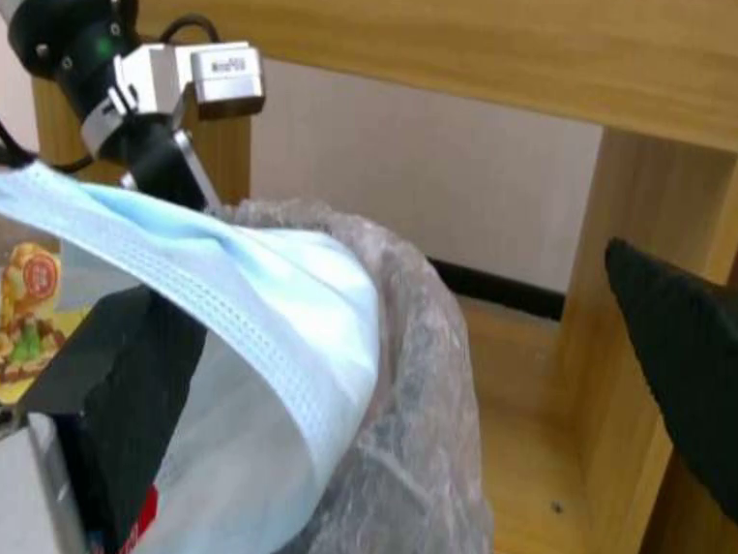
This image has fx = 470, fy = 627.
farther from camera (the spot at (603, 363) vs the spot at (456, 39))	the spot at (603, 363)
farther object (the spot at (51, 125) | the spot at (220, 62))	the spot at (51, 125)
the spot at (497, 161) to the spot at (674, 388) dist	0.911 m
distance from camera to the spot at (674, 388)	0.095 m
